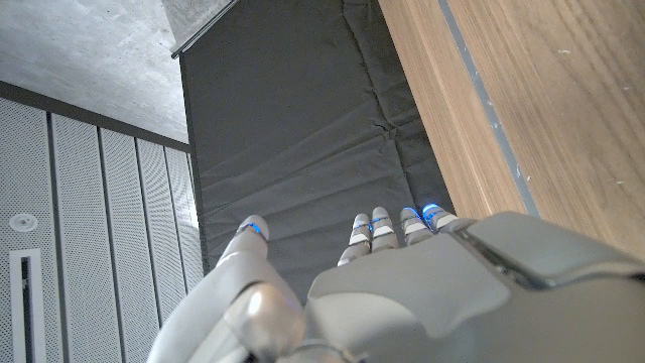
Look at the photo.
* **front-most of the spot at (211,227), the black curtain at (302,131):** black curtain at (302,131)
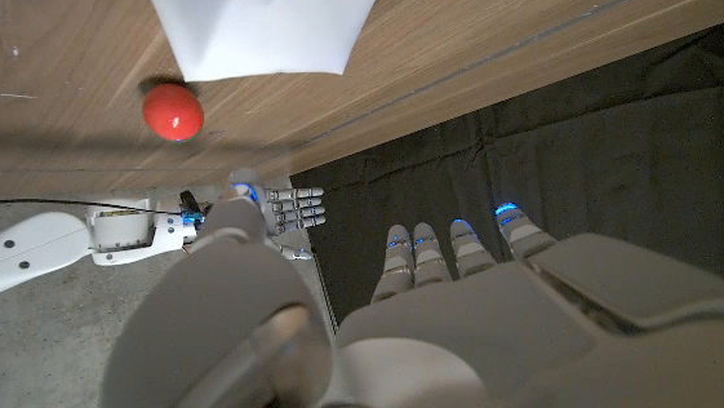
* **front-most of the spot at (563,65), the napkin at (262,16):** napkin at (262,16)
